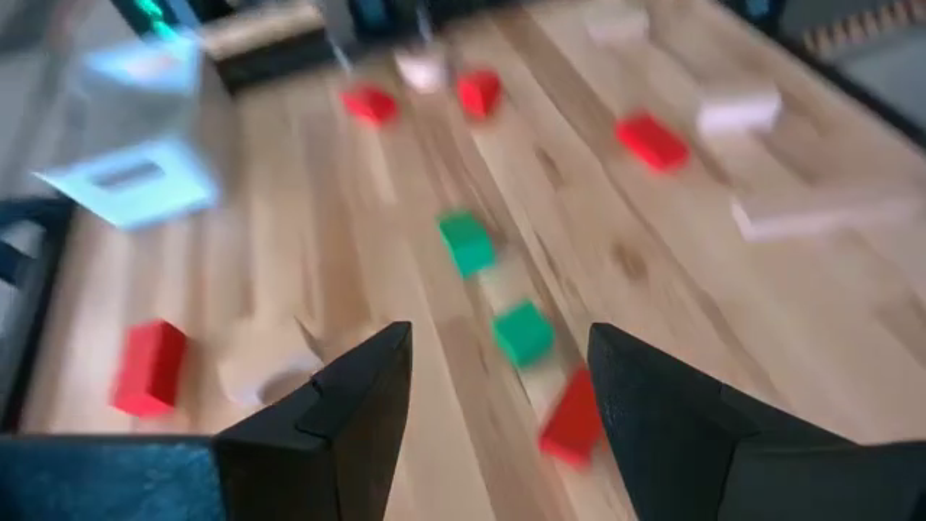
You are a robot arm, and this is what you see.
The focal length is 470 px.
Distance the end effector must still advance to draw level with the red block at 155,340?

About 20.5 cm

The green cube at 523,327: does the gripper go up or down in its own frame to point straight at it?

Down

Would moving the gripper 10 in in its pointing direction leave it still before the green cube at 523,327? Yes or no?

No

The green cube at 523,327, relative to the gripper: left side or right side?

Right

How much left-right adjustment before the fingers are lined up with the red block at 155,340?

Left 23.9 cm

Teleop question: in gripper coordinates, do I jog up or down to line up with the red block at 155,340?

Down

